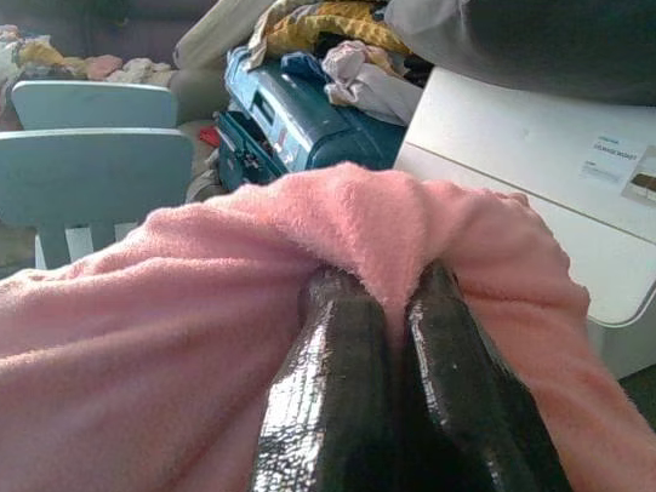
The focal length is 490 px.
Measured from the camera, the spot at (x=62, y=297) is 10.5 cm away.
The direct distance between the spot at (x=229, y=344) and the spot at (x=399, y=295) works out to 3.9 cm.
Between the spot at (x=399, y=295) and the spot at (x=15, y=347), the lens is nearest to the spot at (x=399, y=295).
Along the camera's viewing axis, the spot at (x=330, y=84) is 79.0 cm out.
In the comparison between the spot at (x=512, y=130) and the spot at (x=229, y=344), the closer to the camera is the spot at (x=229, y=344).
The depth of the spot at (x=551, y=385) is 9.4 cm.
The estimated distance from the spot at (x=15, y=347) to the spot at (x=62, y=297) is 1.3 cm.
